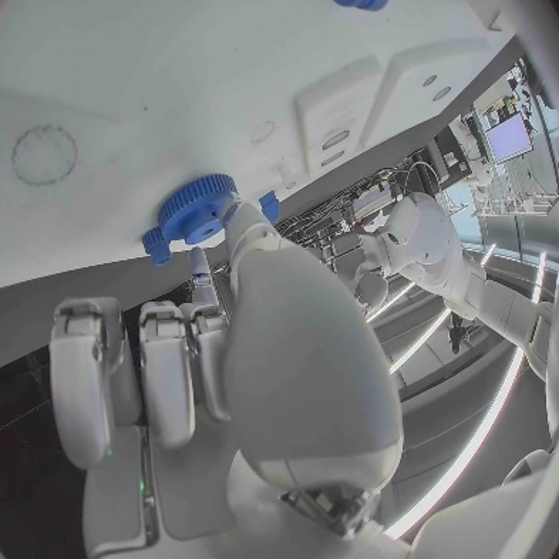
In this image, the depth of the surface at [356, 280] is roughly 28.5 centimeters.
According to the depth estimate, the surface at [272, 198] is 20.0 centimeters from the camera.
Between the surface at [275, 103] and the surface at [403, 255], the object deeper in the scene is the surface at [403, 255].
